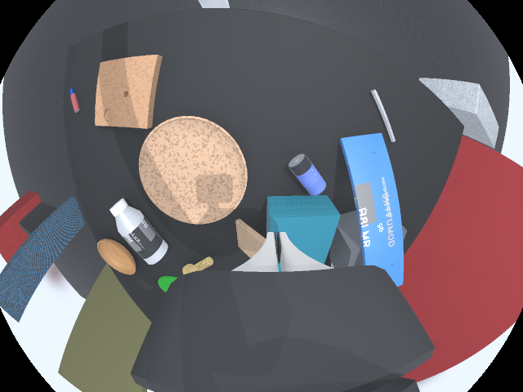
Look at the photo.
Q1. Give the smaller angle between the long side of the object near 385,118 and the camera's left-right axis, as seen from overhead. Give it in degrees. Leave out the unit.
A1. 52

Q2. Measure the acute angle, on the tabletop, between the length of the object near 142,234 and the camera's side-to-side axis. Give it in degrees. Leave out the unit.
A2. 68

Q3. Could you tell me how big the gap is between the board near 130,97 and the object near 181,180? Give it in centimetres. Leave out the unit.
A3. 0.6

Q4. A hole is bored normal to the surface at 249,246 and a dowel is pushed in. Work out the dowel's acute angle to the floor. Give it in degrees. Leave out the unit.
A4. 39

